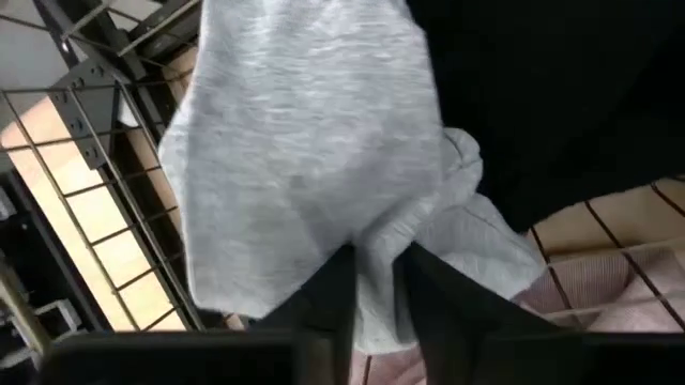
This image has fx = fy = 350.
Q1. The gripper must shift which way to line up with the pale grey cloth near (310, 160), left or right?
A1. My answer: left.

